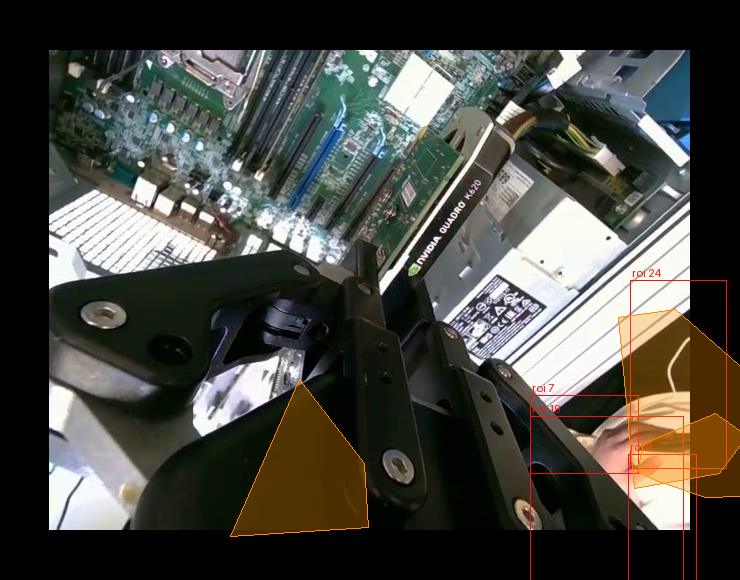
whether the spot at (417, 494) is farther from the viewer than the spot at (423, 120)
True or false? False
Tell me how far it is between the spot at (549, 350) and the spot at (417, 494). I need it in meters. About 0.517 metres
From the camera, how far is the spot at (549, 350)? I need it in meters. About 0.523 metres
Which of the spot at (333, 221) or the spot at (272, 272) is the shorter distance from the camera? The spot at (272, 272)
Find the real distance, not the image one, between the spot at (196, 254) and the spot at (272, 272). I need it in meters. About 0.285 metres
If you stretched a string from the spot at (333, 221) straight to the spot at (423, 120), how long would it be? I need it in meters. About 0.124 metres
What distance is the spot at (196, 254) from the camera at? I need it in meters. About 0.352 metres
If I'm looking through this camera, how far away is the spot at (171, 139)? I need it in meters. About 0.351 metres
